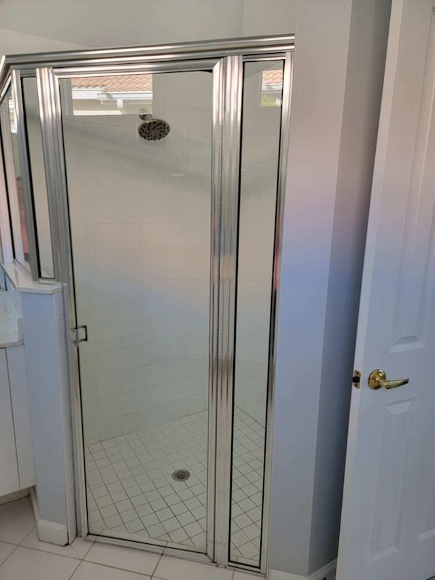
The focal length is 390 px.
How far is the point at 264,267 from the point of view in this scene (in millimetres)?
1341

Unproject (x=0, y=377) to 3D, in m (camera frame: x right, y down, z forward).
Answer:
(-0.86, 0.35, 1.54)

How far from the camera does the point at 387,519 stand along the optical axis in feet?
4.37

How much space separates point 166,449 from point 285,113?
5.63 feet

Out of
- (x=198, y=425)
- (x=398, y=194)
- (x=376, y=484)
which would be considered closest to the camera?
(x=398, y=194)

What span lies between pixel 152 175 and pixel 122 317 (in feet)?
2.55

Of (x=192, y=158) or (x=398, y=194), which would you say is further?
(x=192, y=158)

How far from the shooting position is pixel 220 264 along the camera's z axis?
1.35 m

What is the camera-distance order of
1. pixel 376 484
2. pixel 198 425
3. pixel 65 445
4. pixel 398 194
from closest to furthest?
pixel 398 194
pixel 376 484
pixel 65 445
pixel 198 425

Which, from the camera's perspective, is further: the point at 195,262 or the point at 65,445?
the point at 195,262

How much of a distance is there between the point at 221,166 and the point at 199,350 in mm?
958

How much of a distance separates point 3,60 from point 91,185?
1.88ft

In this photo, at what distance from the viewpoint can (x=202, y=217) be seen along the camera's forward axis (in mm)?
1782

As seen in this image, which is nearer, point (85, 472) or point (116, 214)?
point (85, 472)

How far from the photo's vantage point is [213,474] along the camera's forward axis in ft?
4.99

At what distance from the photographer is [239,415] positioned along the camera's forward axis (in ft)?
4.77

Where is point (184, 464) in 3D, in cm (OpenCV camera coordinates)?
(-16, 86, 192)

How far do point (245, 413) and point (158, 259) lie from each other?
106cm

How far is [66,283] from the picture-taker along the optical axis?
147 centimetres

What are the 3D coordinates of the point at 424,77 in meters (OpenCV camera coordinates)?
(0.55, -0.56, 1.03)

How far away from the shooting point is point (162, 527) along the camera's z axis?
166 centimetres

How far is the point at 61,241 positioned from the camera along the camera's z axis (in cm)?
144

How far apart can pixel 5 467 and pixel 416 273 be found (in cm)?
174
